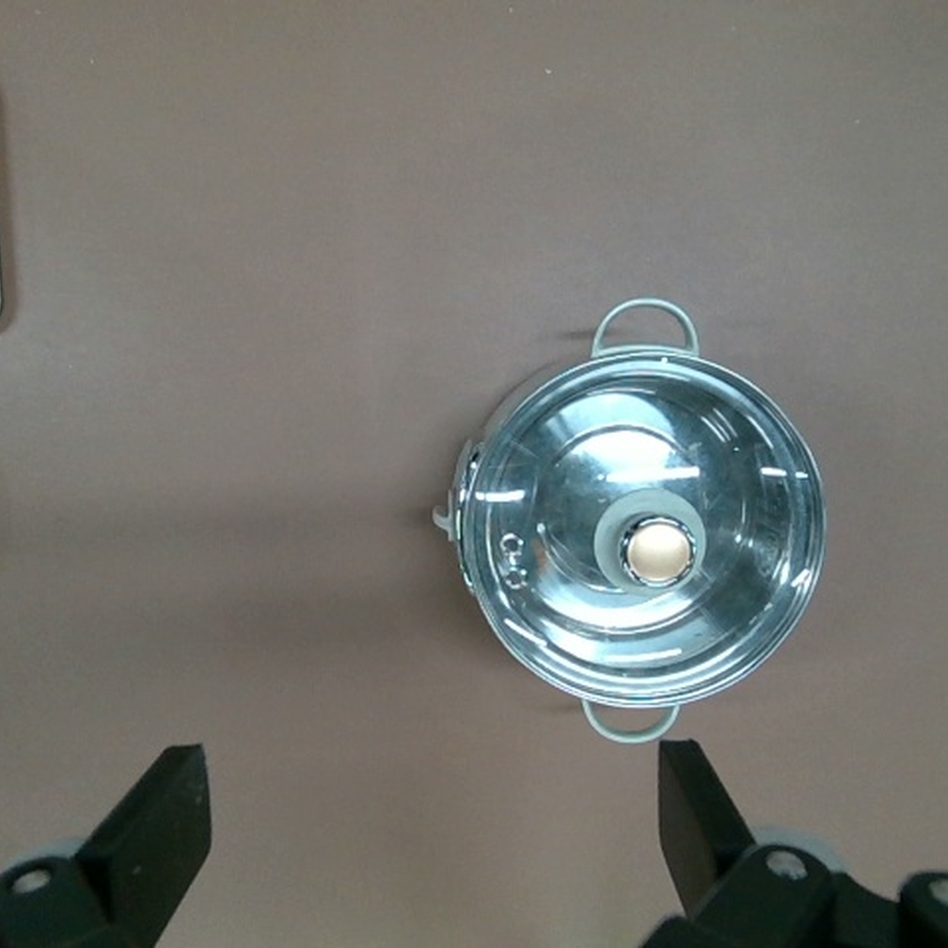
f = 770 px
end effector advance needed to reach the pot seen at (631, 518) - 307 mm
lateral correction for the pot - right
